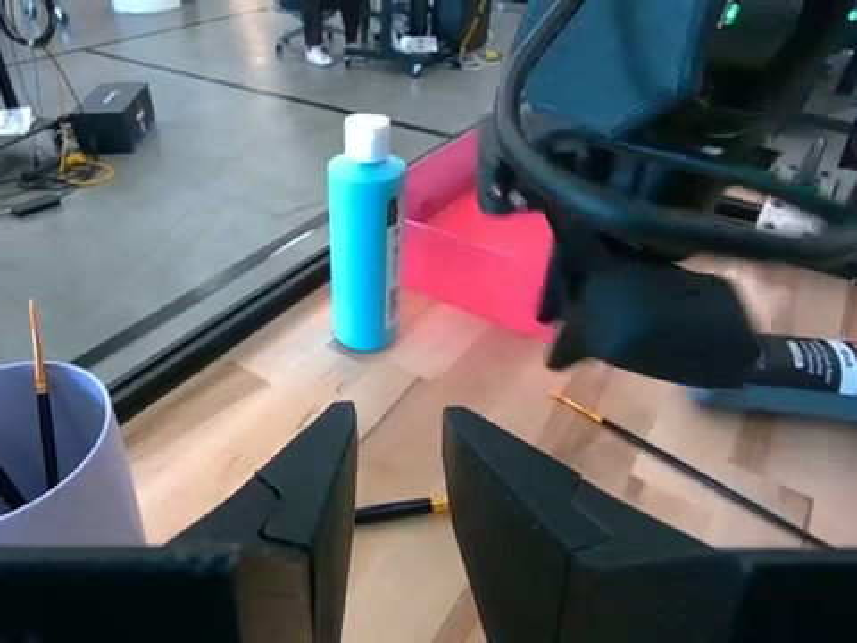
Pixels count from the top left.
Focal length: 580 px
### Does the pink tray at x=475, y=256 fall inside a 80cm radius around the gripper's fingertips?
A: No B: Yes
B

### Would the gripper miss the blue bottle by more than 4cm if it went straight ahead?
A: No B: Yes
A

